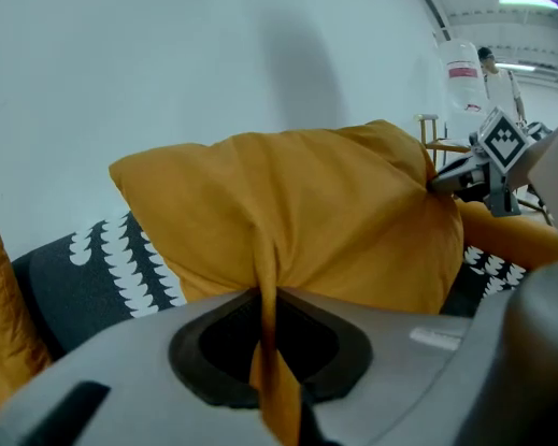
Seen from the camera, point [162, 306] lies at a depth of 184 millimetres.
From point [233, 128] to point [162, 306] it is 303 millimetres.
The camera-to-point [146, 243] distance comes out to 174 millimetres.
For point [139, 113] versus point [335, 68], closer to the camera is point [139, 113].
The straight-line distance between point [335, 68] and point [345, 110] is 112 millimetres.
